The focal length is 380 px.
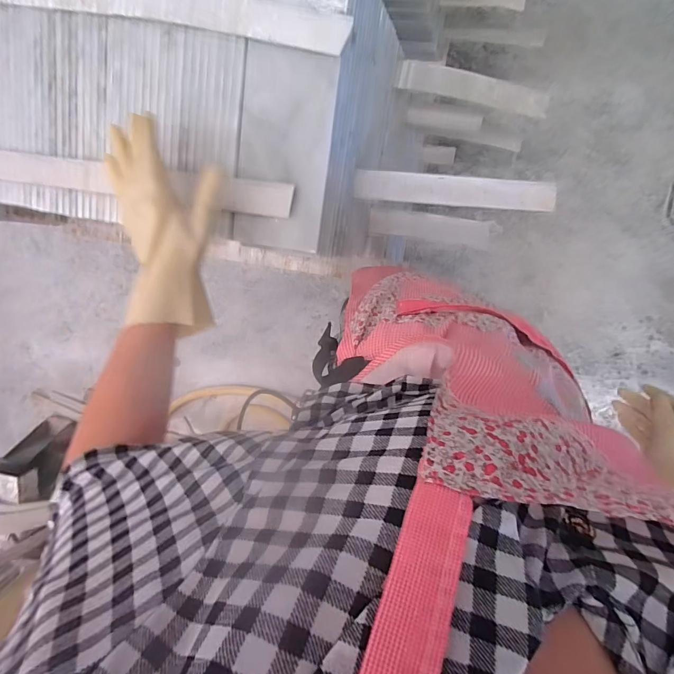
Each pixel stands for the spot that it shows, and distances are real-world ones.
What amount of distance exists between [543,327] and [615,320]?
0.622 ft

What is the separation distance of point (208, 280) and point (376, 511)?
1.229 metres

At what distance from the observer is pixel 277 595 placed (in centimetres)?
13.4

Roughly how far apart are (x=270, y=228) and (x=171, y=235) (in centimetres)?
11.7

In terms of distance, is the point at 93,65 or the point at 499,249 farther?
the point at 499,249

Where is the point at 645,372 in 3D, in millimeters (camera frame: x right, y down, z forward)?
(875, 101, 1090)

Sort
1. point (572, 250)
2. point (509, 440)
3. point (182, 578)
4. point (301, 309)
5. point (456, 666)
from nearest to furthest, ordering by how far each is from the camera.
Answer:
point (456, 666) < point (182, 578) < point (509, 440) < point (572, 250) < point (301, 309)

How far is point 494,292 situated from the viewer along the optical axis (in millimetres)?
1134

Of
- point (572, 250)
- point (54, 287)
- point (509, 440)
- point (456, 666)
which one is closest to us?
point (456, 666)

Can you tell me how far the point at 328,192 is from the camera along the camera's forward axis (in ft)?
1.426

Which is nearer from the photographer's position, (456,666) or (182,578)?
(456,666)

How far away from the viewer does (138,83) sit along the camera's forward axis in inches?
17.24

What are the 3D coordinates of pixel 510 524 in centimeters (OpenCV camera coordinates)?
(7.1, 7.6, 15.7)

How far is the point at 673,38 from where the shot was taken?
0.911 m

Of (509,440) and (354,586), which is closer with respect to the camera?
(354,586)

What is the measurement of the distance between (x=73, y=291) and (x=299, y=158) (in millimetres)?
1375

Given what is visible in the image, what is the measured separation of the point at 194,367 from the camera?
4.627ft

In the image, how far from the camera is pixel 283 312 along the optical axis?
1.325 m

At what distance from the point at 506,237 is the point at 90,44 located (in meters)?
1.000

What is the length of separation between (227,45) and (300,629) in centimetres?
50.0

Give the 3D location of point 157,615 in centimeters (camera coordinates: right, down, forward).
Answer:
(-7.0, 10.8, 15.0)

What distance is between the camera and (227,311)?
133.3 cm

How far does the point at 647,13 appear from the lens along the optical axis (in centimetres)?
91.9
